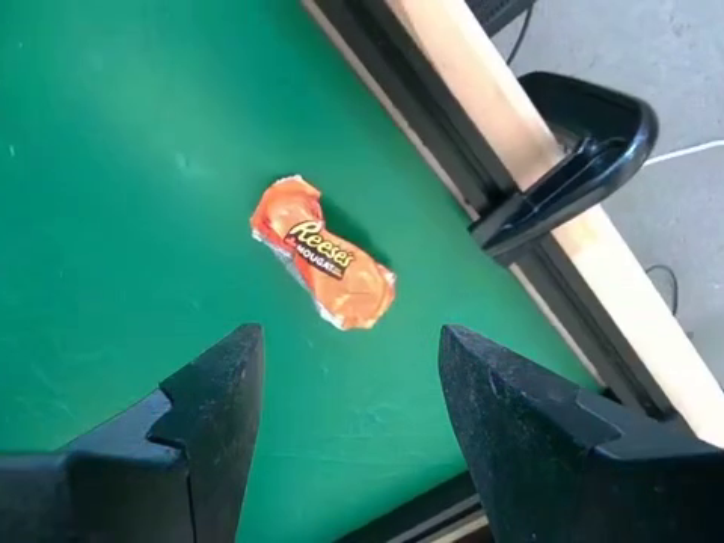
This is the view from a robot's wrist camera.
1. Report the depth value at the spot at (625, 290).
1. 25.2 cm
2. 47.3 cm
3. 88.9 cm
1
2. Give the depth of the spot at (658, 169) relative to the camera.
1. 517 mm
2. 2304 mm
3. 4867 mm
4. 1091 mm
4
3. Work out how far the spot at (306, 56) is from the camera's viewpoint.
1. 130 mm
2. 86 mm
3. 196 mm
3
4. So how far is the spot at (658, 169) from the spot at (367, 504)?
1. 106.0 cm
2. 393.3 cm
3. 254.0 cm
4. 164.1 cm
1
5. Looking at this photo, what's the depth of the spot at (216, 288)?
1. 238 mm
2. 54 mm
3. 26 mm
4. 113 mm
1
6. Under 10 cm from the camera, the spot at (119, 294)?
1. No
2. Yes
1
